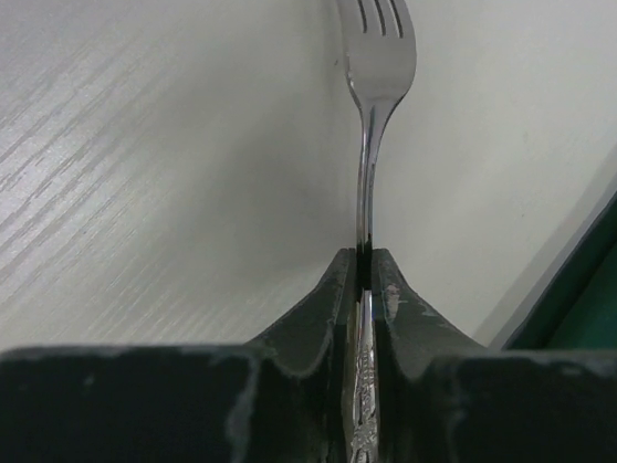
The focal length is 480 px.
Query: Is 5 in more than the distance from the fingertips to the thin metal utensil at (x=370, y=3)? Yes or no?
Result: yes
